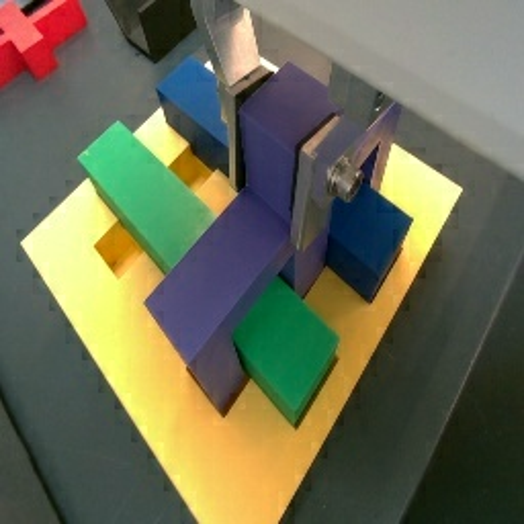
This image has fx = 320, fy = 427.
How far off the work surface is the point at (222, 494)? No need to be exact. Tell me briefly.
It's 5 cm up.

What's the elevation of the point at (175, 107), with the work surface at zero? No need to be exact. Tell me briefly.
Its height is 8 cm.

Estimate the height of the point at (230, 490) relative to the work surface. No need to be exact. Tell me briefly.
Its height is 5 cm.

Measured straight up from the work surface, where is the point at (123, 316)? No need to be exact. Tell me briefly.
It's 5 cm up.

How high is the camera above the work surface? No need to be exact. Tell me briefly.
The camera is at 24 cm.

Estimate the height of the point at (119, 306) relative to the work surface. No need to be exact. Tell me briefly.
It's 5 cm up.

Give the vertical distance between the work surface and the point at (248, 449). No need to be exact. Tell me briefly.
It's 5 cm up.

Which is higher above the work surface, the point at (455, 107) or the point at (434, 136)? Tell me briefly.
The point at (455, 107) is higher.

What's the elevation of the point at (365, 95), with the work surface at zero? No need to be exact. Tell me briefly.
Its height is 17 cm.

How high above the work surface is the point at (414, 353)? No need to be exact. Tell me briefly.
Its height is 0 cm.

